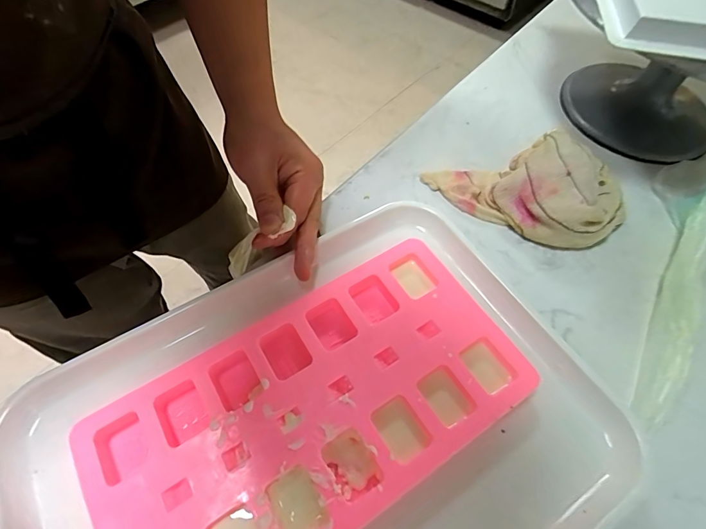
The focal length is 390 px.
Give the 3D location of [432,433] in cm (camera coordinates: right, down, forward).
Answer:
(5.2, 11.2, 25.7)

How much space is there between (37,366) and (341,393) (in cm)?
129.5

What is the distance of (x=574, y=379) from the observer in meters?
0.286

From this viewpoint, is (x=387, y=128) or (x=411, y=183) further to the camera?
(x=387, y=128)

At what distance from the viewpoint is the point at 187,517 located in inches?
9.15

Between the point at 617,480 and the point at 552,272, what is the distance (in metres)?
0.172

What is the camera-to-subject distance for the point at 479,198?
1.268 ft

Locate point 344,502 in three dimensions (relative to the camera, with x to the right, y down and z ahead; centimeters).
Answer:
(-0.5, 14.4, 23.6)

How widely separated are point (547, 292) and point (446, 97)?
27.9cm

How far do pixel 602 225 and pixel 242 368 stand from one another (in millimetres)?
339

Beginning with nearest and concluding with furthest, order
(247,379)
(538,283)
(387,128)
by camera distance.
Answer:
(247,379) → (538,283) → (387,128)

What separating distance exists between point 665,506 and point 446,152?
347 mm

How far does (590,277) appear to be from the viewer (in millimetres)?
363

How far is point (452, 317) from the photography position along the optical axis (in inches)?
11.75

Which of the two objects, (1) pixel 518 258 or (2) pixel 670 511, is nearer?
(2) pixel 670 511

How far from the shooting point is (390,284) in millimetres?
315

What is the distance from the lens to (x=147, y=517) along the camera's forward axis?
231 mm

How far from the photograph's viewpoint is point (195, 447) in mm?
252

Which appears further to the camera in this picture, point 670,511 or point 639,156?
point 639,156

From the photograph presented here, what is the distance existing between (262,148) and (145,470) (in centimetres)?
24.5

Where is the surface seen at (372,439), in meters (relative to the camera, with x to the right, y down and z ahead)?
(0.013, 0.113, 0.253)

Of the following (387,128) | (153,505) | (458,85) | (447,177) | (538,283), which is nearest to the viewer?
(153,505)

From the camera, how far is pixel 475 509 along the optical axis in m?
0.253
